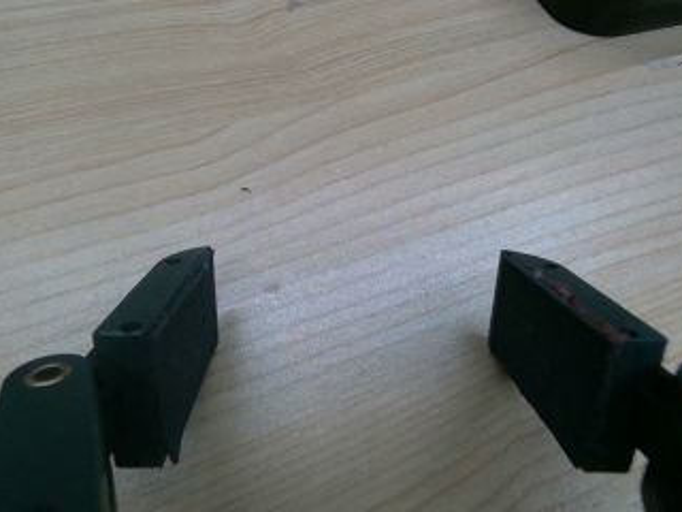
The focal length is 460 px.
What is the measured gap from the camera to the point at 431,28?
169mm

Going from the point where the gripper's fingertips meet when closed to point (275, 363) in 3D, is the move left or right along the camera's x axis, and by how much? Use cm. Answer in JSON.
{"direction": "left", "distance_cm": 1.7}

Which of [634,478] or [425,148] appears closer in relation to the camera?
[634,478]

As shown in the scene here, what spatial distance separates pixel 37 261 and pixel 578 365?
12.1cm

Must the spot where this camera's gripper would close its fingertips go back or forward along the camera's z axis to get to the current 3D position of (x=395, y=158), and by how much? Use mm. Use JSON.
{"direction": "forward", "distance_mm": 24}

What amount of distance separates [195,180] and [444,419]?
90 mm

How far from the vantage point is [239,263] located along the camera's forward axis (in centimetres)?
11.7

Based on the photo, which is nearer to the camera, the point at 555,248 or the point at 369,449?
the point at 369,449

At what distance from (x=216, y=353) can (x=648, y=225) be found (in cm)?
12.2

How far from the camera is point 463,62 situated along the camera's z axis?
0.16m

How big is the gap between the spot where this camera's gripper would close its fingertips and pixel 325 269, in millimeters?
9

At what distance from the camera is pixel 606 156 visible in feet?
0.47

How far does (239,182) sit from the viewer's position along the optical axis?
13.0 cm

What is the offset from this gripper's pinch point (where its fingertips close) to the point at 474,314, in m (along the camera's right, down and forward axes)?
(0.030, 0.007, 0.002)

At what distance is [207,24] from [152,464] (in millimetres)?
150

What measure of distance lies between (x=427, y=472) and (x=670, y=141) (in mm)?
127

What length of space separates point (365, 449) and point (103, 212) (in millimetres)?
90

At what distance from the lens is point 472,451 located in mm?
100

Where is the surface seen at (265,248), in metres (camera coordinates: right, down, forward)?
(-0.020, -0.002, 0.120)

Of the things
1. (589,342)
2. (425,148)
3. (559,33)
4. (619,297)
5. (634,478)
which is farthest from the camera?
(559,33)

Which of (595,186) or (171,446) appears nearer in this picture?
(171,446)

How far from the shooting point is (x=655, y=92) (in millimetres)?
160

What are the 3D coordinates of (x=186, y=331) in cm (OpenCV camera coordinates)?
(-2.5, 1.2, 7.4)

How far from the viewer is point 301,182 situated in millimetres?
131

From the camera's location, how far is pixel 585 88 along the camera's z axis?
0.16m

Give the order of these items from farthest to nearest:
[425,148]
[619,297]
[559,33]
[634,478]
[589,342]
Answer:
[559,33] > [425,148] > [619,297] > [634,478] > [589,342]

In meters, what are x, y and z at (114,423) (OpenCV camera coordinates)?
(-0.032, 0.024, 0.063)
